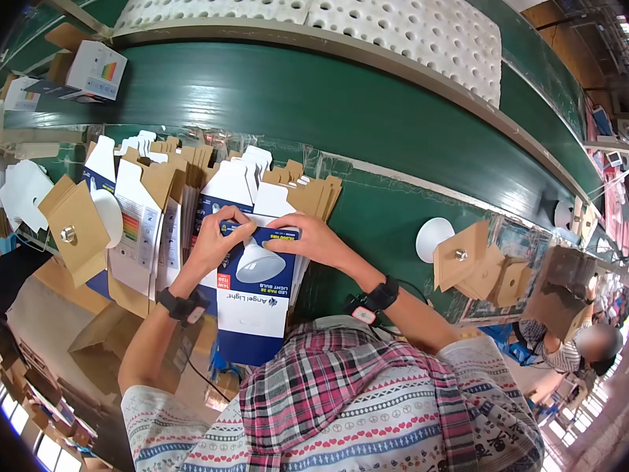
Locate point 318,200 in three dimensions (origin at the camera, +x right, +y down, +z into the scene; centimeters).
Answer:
(0.7, -7.0, 47.0)

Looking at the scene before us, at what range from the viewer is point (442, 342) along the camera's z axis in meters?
0.315

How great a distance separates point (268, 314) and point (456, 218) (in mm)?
509

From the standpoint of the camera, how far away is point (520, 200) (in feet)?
1.915

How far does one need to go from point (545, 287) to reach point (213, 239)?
1.271 m

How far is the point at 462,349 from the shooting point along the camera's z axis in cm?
26.5

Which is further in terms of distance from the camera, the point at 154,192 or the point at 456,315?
the point at 456,315

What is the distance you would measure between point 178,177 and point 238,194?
12.6 centimetres

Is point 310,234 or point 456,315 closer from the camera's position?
point 310,234

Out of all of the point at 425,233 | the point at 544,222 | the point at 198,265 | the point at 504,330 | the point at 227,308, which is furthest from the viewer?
the point at 504,330

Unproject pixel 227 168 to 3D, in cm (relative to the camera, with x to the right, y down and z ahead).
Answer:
(-17.0, -13.0, 43.7)

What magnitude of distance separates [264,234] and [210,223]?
8.6 cm

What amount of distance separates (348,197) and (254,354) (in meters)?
0.376

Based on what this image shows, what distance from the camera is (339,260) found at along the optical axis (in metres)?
0.360

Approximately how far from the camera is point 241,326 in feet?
1.286

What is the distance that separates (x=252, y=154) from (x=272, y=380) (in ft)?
1.295

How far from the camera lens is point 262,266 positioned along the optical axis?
0.370 metres

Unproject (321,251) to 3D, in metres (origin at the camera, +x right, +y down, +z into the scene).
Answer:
(0.010, 0.023, 0.359)

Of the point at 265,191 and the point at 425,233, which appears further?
the point at 425,233

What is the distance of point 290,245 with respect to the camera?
0.352 metres

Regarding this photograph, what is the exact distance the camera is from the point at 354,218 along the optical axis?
1.726 feet

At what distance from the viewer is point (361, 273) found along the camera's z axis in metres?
0.355

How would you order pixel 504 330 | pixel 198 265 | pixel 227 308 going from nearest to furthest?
pixel 198 265 < pixel 227 308 < pixel 504 330
